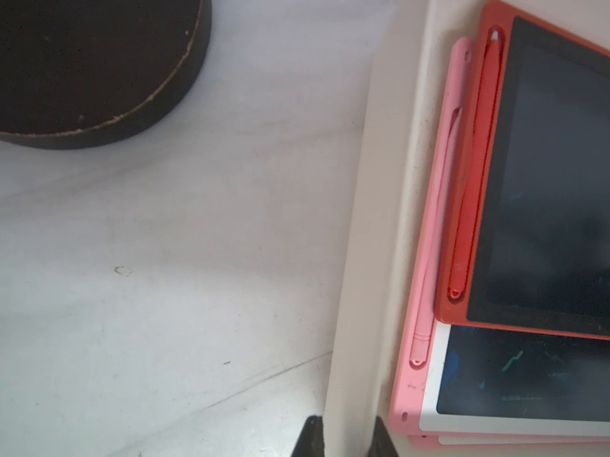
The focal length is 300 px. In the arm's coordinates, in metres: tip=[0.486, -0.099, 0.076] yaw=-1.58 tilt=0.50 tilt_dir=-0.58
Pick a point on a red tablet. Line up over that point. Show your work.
Red tablet: at (599, 202)
Spot straight below the gripper: (303, 360)
Gap right in the picture ~ 0.144 m
Gap up in the picture ~ 0.074 m
Picture right, in the arm's axes = (cos(yaw), sin(yaw)) = (cos(-1.58), sin(-1.58)) = (-0.009, -1.000)
Picture up, in the arm's axes = (-sin(yaw), cos(yaw)) = (1.000, -0.009)
Move = gap right * picture right + gap up * picture up = 0.144 * (-0.009, -1.000) + 0.074 * (1.000, -0.009) = (0.073, -0.145) m
Goal = tip + move = (0.486, -0.099) + (0.073, -0.145) = (0.559, -0.244) m
Distance to move = sqrt(0.073**2 + (-0.145)**2) = 0.162 m
Lined up before the move (within 0.02 m)? 0.162 >= 0.02, so no
